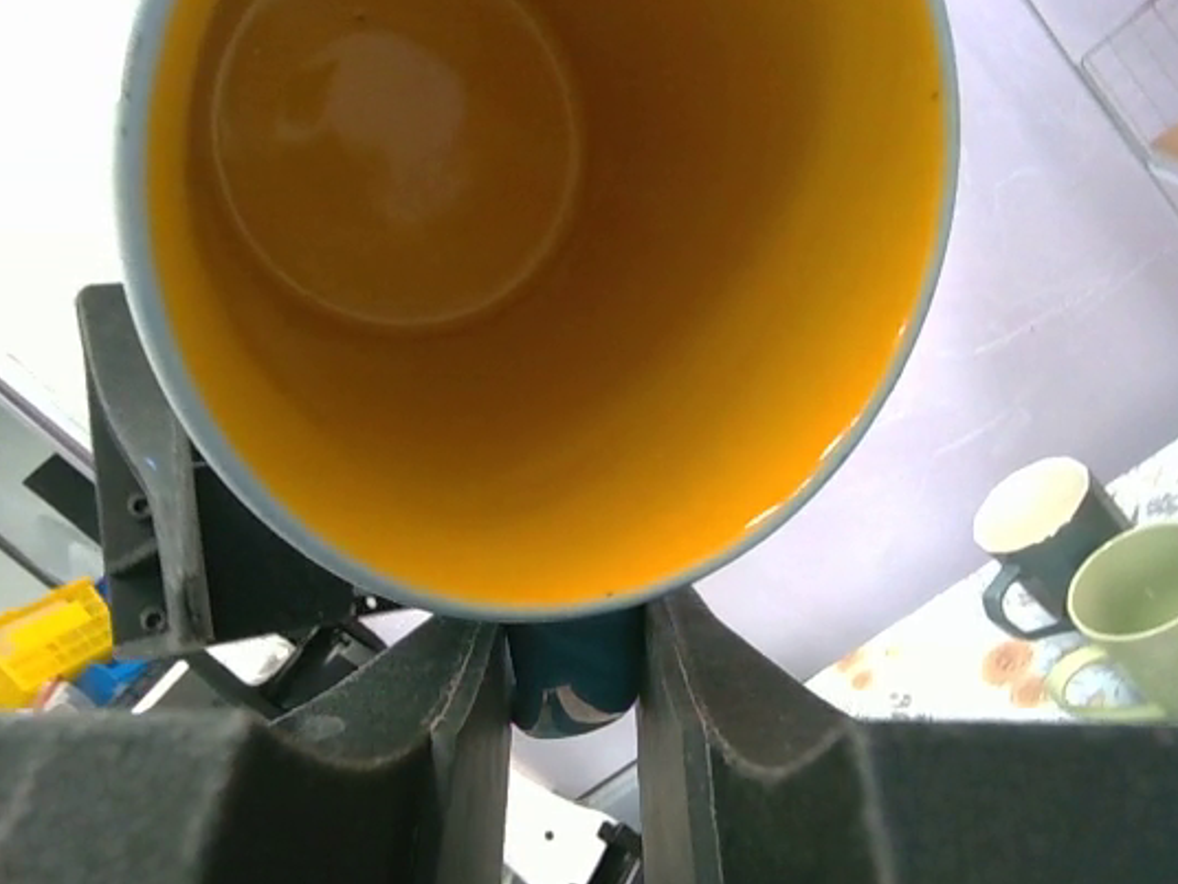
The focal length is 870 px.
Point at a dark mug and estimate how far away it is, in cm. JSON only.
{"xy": [1049, 515], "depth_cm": 55.0}
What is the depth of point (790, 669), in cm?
87.0
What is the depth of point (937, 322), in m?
0.71
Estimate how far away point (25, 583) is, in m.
2.91
